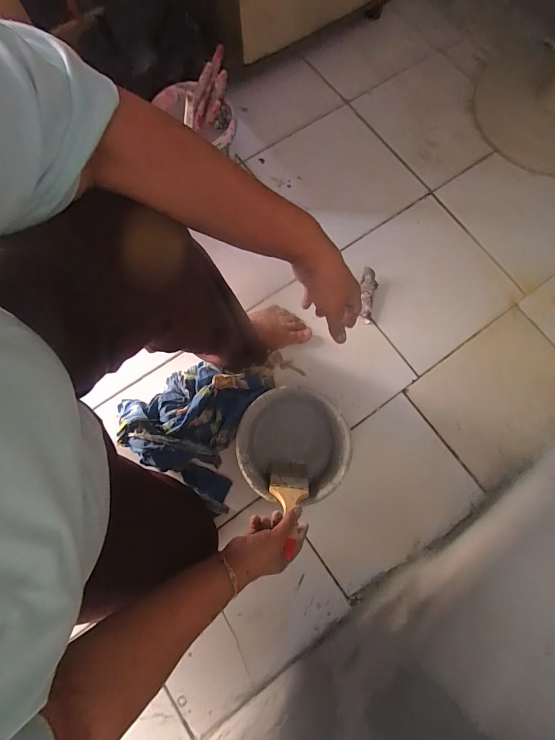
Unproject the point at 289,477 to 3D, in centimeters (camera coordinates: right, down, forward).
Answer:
(2.2, 18.8, 59.0)

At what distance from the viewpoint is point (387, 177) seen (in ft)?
2.617

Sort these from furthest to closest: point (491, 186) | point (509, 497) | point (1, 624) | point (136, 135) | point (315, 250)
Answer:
point (491, 186)
point (509, 497)
point (315, 250)
point (136, 135)
point (1, 624)

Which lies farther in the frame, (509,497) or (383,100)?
(383,100)

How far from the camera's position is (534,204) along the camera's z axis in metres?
0.772

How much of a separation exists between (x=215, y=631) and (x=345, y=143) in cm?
106.6

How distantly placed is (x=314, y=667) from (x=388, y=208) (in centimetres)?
88.5

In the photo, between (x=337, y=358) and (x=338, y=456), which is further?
(x=337, y=358)

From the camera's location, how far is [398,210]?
2.553 ft

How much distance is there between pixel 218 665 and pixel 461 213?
104.0 cm

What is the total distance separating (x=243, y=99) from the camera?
2.791 ft

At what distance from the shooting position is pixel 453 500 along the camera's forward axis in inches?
25.20

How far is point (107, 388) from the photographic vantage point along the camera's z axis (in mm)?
634

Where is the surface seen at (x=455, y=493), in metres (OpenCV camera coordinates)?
(0.339, 0.235, 0.643)

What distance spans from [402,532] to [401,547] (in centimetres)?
2.6

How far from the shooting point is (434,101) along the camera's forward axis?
84.5cm

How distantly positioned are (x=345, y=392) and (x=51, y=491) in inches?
21.45

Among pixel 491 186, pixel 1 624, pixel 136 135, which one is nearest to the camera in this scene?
pixel 1 624

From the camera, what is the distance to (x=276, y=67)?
812 mm

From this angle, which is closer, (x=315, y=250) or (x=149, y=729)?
(x=315, y=250)

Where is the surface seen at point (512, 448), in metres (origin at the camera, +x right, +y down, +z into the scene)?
(0.444, 0.148, 0.639)

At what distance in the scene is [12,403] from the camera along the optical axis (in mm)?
213

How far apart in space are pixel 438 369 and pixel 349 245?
0.334 m
